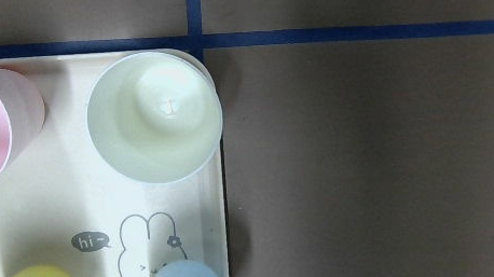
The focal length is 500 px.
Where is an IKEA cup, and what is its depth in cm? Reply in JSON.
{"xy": [153, 107], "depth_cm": 36.4}
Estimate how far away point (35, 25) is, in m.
0.353
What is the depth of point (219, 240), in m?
0.383
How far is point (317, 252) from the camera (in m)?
0.390
